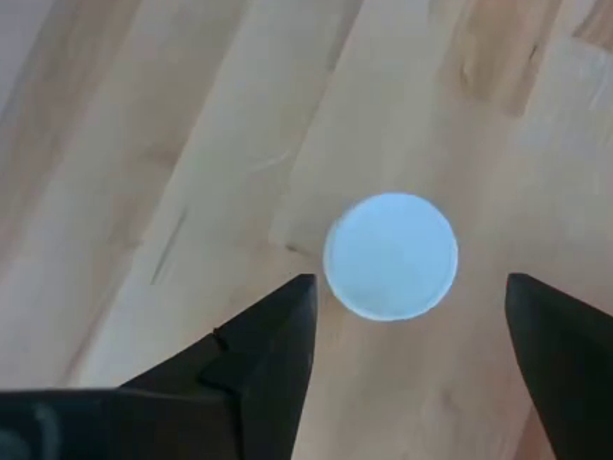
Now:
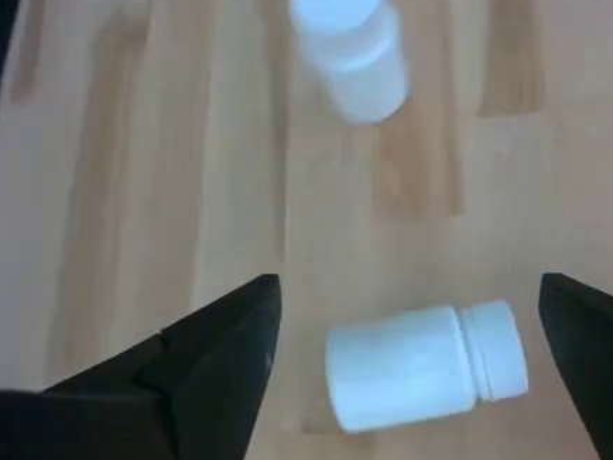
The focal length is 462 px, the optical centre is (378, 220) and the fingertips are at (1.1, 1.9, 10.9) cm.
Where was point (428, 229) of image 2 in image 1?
[482, 117]
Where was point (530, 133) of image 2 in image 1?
[611, 74]
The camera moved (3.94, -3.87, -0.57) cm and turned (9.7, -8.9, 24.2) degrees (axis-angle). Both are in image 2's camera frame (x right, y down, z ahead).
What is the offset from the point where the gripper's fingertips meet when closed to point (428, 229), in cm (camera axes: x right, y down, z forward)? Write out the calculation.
Match in image 1: (482, 117)
Lens distortion: small
With the camera's turn undone = (482, 117) rotated by (-9.7, 8.9, -24.2) degrees = (518, 144)
Shift in x = 518 − 428 = 90 px
Pixels from centre = 518 − 378 = 140 px
Depth = (focal length × move right − pixels from centre × move ahead) ÷ shift = (462 × 3.94 − 140 × (-0.57)) ÷ 90 = (1820.28 − (-79.8)) ÷ 90 = 1900.08 ÷ 90 = 21.1 cm
Right of the camera = (x − centre x) × depth ÷ focal length = (428 − 378) × 21.1 ÷ 462 = 2.3 cm
Down from the camera = (y − centre y) × depth ÷ focal length = (229 − 220) × 21.1 ÷ 462 = 0.4 cm
Offset = (right, down, depth) − fingertips = (2.3, 0.4, 21.1) − (1.1, 1.9, 10.9) = (1.2, -1.5, 10.2) cm
Would the fingertips close on that exact spot? no
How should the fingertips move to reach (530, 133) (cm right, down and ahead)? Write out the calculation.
Match in image 1: (611, 74)
Lens distortion: small
With the camera's turn undone = (611, 74) rotated by (-9.7, 8.9, -24.2) degrees = (621, 48)
Shift in x = 621 − 530 = 91 px
Pixels from centre = 621 − 378 = 243 px
Depth = (focal length × move right − pixels from centre × move ahead) ÷ shift = (462 × 3.94 − 243 × (-0.57)) ÷ 91 = (1820.28 − (-138.51)) ÷ 91 = 1958.79 ÷ 91 = 21.5 cm
Right of the camera = (x − centre x) × depth ÷ focal length = (530 − 378) × 21.5 ÷ 462 = 7.1 cm
Down from the camera = (y − centre y) × depth ÷ focal length = (133 − 220) × 21.5 ÷ 462 = -4.0 cm
Offset = (right, down, depth) − fingertips = (7.1, -4.0, 21.5) − (1.1, 1.9, 10.9) = (6.0, -5.9, 10.6) cm
Would the fingertips close on that exact spot? no
